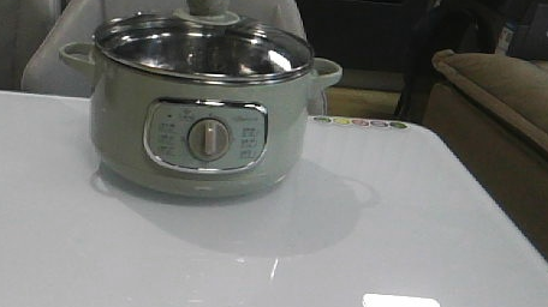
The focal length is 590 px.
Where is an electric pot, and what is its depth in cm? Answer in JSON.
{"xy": [203, 89], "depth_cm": 55.1}
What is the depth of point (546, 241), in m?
1.148
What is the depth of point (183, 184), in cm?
59.8
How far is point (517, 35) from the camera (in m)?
1.666
